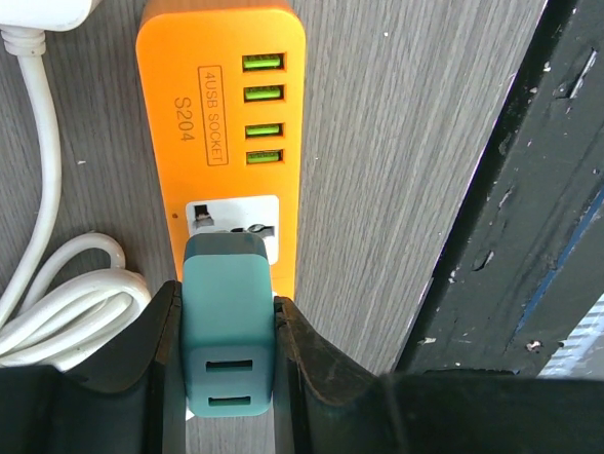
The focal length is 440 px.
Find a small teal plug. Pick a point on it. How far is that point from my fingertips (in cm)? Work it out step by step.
Where the fingertips would meet: pixel (234, 299), depth: about 14.9 cm
Small teal plug: pixel (227, 336), depth: about 11.9 cm
Ahead = object depth - fingertip depth = 11.9 - 14.9 = -3.0 cm
Right of the fingertips: about -0.1 cm
Down from the fingertips: about 0.6 cm
Distance = sqrt(ahead^2 + right^2 + down^2) = sqrt((-3.0)^2 + (-0.1)^2 + 0.6^2) = 3.1 cm
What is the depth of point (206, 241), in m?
0.14
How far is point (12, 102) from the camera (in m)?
0.16
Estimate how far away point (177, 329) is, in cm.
11.6
